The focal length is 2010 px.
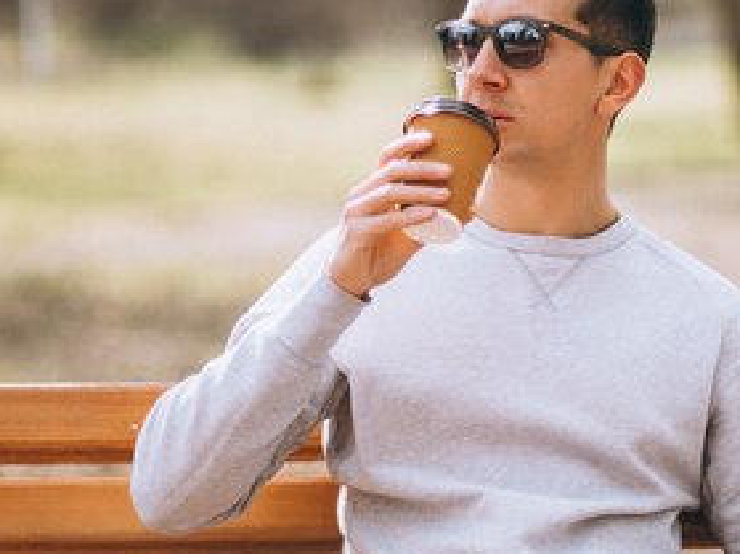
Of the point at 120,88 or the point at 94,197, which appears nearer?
the point at 94,197

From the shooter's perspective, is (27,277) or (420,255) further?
(27,277)

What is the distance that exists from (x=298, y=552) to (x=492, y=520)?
59 cm

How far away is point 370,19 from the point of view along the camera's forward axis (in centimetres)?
5473

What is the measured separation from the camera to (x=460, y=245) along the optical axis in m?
3.06

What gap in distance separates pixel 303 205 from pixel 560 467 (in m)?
16.0

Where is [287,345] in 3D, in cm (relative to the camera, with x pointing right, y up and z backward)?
(-11, -9, -275)

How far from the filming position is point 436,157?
2.65 meters

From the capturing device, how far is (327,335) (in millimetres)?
2751

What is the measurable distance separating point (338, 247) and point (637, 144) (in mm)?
22443

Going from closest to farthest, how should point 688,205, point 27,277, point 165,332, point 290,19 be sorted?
1. point 165,332
2. point 27,277
3. point 688,205
4. point 290,19

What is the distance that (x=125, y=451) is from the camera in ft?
10.7

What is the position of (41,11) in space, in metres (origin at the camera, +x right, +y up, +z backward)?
(-8.13, 6.58, -50.89)

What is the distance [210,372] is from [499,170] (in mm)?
574

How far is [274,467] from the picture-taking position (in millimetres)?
2941

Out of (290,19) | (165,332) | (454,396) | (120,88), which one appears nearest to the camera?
(454,396)

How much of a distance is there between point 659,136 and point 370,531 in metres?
23.3

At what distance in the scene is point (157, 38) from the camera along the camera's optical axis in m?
52.3

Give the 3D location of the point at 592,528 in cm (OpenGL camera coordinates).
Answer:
(33, -37, -293)

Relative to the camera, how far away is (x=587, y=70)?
120 inches

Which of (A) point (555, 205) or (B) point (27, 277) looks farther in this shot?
(B) point (27, 277)

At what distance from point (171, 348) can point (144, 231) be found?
6224 mm

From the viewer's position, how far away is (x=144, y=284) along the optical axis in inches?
534
